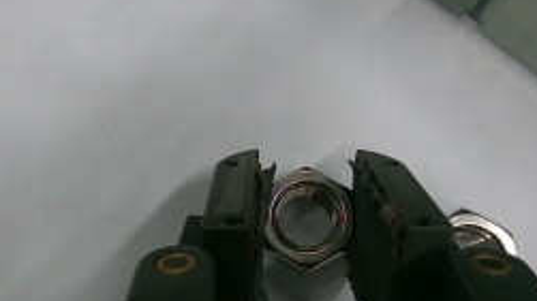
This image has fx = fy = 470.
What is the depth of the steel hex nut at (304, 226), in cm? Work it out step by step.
True size ≈ 1.9 cm
Edges: (287, 262), (329, 178)
Apparent size = √((329 − 287)² + (262 − 178)²) = 94 px
Distance from the camera = focal length × true size / apparent size = 470 × 1.9 / 94 = 9.5 cm
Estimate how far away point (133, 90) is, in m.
0.122
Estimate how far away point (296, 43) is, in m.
0.126
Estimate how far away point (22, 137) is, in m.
0.119
